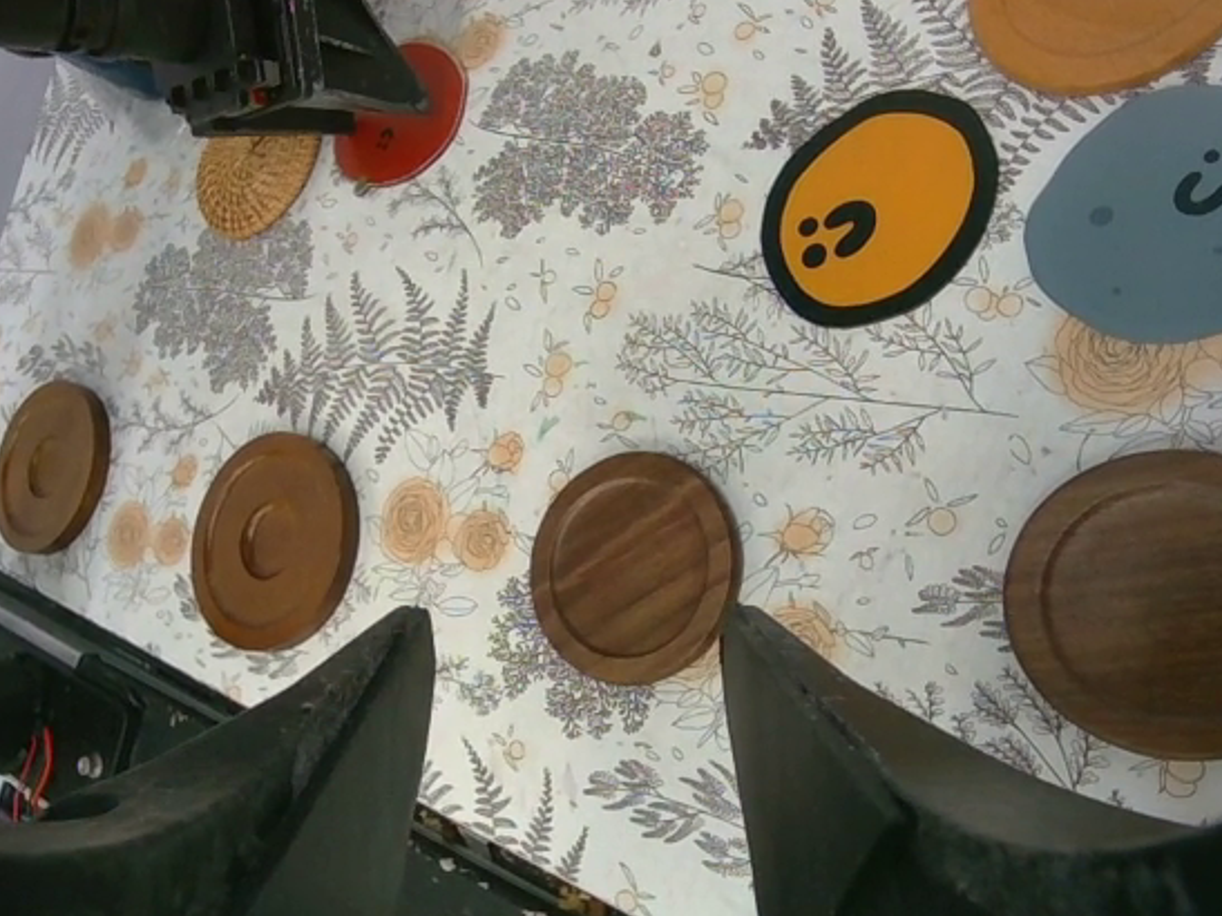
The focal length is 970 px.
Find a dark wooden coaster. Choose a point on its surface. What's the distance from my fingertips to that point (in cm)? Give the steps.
Where the fingertips would meet: pixel (576, 624), depth: about 14.9 cm
Dark wooden coaster: pixel (1187, 606), depth: about 27.6 cm
Ahead = object depth - fingertip depth = 27.6 - 14.9 = 12.7 cm
Right of the fingertips: about 17.5 cm
Down from the fingertips: about 1.1 cm
Straight-line distance = sqrt(ahead^2 + right^2 + down^2) = sqrt(12.7^2 + 17.5^2 + 1.1^2) = 21.7 cm
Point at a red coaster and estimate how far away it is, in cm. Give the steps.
Position in the image: (392, 148)
Edge pixels: (365, 182), (452, 56)
Apparent span = sqrt((452 - 365)^2 + (182 - 56)^2) = 153 px
True span: about 7.7 cm
Depth = focal length * true span / apparent span = 970 * 7.7 / 153 = 48.8 cm
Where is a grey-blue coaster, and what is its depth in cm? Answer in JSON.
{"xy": [1207, 197], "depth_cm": 29.6}
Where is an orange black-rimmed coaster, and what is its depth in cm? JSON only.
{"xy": [876, 213], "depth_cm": 35.0}
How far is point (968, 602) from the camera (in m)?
0.31
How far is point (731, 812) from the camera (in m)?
0.34
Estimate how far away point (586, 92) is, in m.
0.43
